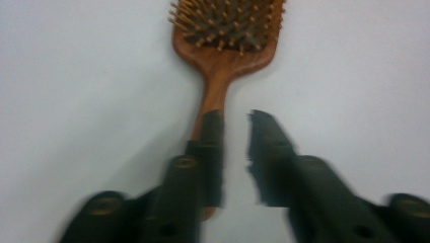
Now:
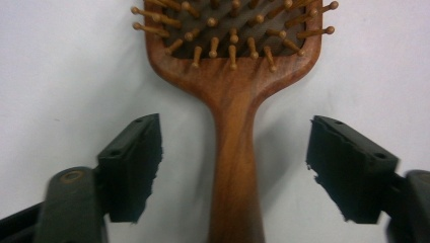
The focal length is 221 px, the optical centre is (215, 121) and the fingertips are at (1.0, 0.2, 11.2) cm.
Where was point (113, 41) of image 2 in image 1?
[151, 30]
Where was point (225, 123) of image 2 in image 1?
[210, 85]
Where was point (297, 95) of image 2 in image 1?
[260, 83]
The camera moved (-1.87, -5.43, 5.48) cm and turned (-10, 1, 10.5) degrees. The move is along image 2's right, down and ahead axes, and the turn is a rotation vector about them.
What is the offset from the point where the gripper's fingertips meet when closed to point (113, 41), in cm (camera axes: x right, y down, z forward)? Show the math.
Same point in image 1: (151, 30)
Lens distortion: small
Without the rotation = (151, 30) rotated by (10, -1, -10.5) degrees = (120, -4)
Disparity in y = -4 − 41 = -45 px
Pixels from centre = -4 − 121 = -125 px
Depth = (focal length × move down − pixels from centre × move ahead) / disparity = (221 × (-5.43) − (-125) × 5.48) / (-45) = (-1200.03 − (-685)) / (-45) = -515.03 / (-45) = 11.4 cm
Right of the camera = (x − centre x) × depth / focal length = (113 − 215) × 11.4 / 221 = -5.3 cm
Down from the camera = (y − centre y) × depth / focal length = (41 − 121) × 11.4 / 221 = -4.1 cm
Offset = (right, down, depth) − fingertips = (-5.3, -4.1, 11.4) − (1.0, 0.2, 11.2) = (-6.3, -4.3, 0.2) cm
Between the fingers? no
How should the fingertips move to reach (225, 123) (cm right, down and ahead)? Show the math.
Same point in image 1: (210, 85)
Lens distortion: small
Without the rotation = (210, 85) rotated by (10, -1, -10.5) degrees = (195, 46)
Disparity in y = 46 − 123 = -77 px
Pixels from centre = 46 − 121 = -75 px
Depth = (focal length × move down − pixels from centre × move ahead) / disparity = (221 × (-5.43) − (-75) × 5.48) / (-77) = (-1200.03 − (-411)) / (-77) = -789.03 / (-77) = 10.2 cm
Right of the camera = (x − centre x) × depth / focal length = (225 − 215) × 10.2 / 221 = 0.5 cm
Down from the camera = (y − centre y) × depth / focal length = (123 − 121) × 10.2 / 221 = 0.1 cm
Offset = (right, down, depth) − fingertips = (0.5, 0.1, 10.2) − (1.0, 0.2, 11.2) = (-0.5, -0.1, -1.0) cm
Between the fingers? yes
